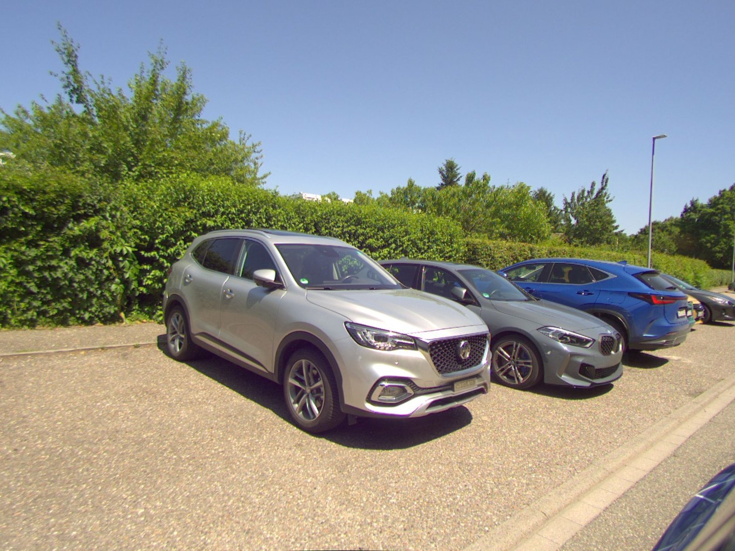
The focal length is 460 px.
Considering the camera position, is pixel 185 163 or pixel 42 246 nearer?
pixel 42 246

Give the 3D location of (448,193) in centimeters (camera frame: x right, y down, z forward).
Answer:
(309, -301, 1763)

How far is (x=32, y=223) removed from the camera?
6543mm

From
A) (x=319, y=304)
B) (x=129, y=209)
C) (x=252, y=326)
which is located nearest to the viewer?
(x=319, y=304)

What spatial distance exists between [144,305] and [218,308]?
4.00 meters

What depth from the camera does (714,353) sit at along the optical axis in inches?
359

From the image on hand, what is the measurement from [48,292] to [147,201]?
200 centimetres

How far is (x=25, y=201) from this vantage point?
21.1 feet

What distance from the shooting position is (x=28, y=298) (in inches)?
256

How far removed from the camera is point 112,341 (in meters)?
6.11

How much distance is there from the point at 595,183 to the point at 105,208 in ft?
95.3

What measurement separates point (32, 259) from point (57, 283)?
1.54ft

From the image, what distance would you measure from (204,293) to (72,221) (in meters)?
3.43

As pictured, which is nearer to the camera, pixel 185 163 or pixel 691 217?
pixel 185 163

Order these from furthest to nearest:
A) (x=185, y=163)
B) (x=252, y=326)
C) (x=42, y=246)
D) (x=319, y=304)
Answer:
(x=185, y=163) → (x=42, y=246) → (x=252, y=326) → (x=319, y=304)

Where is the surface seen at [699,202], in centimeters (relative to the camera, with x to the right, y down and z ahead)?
(5186, -1100, 7400)

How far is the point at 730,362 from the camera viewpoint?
842cm

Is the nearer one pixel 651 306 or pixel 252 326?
pixel 252 326

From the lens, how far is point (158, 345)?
626 centimetres

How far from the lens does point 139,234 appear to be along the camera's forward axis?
746cm

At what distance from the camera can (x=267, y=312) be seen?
421 cm

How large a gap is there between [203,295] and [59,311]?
10.9 feet

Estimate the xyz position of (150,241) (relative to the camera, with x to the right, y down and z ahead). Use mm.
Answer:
(-3790, -568, 7782)
